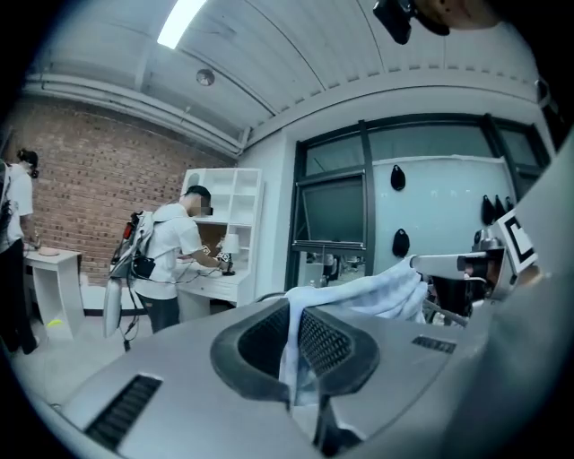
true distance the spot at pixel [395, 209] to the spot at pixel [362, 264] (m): 0.63
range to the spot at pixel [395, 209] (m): 1.09
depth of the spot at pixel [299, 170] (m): 1.79
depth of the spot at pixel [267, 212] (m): 1.59
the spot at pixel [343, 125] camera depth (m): 1.39
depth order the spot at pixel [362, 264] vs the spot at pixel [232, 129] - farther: spot at pixel [232, 129]
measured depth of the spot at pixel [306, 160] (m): 1.91
